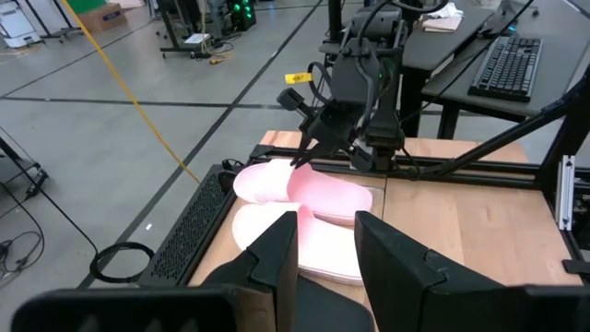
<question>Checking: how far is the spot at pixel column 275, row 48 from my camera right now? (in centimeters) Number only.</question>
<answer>383.2</answer>
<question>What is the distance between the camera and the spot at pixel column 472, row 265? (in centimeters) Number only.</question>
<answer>59.5</answer>
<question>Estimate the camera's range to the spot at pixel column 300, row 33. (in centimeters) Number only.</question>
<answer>414.5</answer>
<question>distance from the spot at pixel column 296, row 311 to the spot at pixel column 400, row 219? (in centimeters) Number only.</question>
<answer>40.3</answer>
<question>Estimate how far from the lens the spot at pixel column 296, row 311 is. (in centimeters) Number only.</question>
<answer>38.2</answer>
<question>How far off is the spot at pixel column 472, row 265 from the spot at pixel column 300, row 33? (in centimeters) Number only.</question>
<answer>412.5</answer>
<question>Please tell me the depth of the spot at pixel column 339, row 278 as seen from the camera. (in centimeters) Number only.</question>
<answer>41.9</answer>
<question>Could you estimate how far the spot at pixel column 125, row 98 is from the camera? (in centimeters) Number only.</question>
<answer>324.7</answer>
